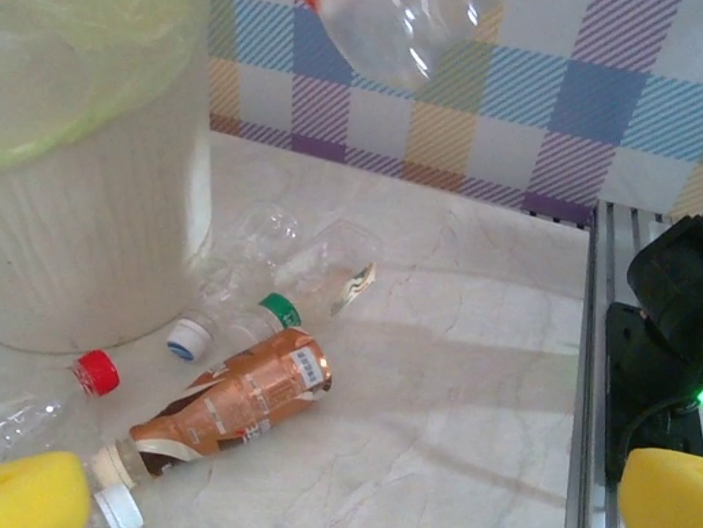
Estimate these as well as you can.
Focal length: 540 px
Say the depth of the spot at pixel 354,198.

64.9 cm, roughly.

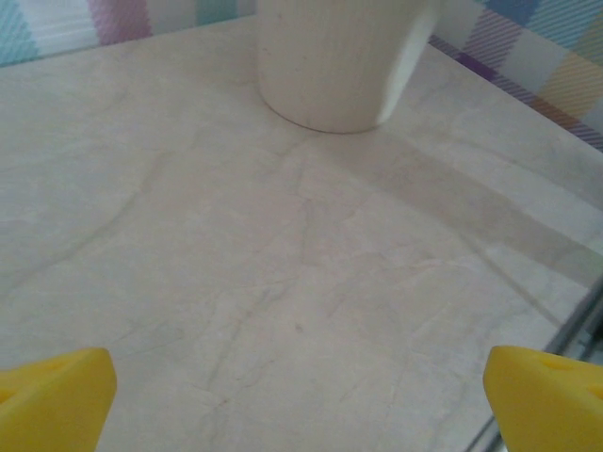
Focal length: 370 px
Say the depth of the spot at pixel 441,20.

77.5 cm, roughly.

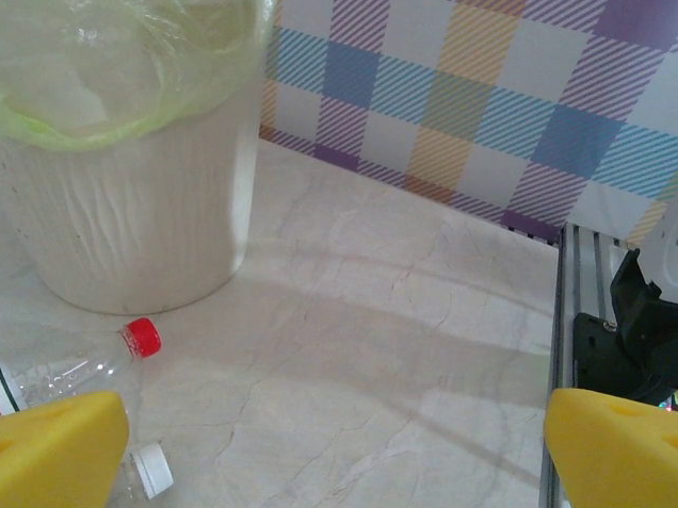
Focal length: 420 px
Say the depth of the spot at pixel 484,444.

35.5 cm, roughly.

